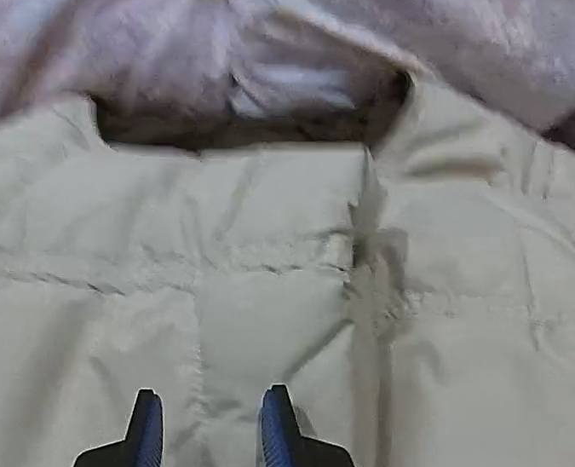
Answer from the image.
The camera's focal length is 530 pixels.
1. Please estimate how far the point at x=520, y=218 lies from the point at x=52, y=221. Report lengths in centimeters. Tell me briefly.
Straight line: 17.8 cm.
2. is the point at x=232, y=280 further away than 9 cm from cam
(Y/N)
Y.
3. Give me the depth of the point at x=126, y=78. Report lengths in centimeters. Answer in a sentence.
The point at x=126, y=78 sits about 31.1 cm away.
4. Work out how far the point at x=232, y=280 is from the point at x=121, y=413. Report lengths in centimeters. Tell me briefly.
Around 4.9 cm.
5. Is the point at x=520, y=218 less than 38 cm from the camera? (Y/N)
Y.
